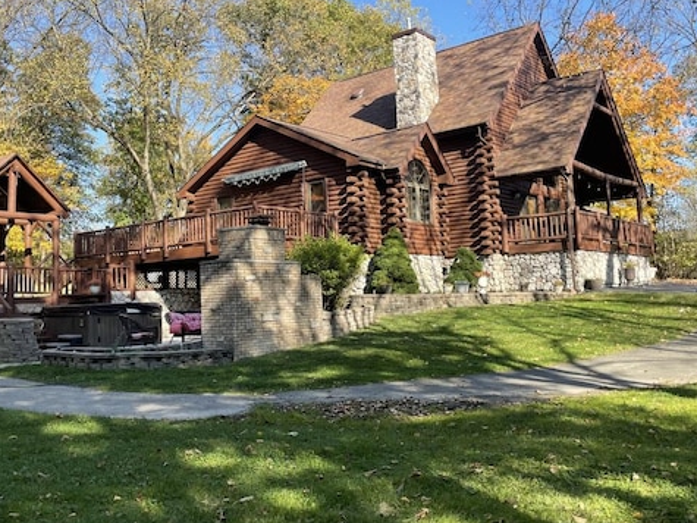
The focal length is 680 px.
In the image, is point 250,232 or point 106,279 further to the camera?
point 106,279

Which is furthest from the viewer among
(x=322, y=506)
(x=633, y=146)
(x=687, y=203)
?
(x=687, y=203)

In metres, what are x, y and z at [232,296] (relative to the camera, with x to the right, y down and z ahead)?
(-2.34, 0.69, 13.60)

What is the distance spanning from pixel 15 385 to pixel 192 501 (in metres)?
7.63

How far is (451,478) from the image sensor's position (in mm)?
5161

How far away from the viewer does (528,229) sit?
23097 millimetres

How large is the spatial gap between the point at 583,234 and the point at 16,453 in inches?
767

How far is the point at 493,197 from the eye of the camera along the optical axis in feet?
76.8

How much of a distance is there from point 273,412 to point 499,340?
702cm

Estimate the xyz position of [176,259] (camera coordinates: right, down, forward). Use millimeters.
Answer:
(-5237, -67, 20411)

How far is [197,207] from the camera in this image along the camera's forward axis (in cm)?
2584

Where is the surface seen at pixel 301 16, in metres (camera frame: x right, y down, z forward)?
(-2.88, -15.01, 40.98)

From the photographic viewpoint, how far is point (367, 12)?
1828 inches

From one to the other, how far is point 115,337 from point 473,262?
1191cm

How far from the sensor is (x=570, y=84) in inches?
993

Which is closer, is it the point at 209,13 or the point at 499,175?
the point at 499,175

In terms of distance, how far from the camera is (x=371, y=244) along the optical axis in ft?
69.9

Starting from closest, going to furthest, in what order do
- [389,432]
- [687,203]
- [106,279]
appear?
[389,432] < [106,279] < [687,203]

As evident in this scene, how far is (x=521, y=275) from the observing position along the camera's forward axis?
75.7 ft

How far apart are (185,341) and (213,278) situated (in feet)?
8.49

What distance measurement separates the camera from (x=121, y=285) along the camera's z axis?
21298 mm

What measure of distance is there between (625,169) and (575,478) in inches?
1000

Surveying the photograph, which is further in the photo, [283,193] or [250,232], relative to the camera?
[283,193]
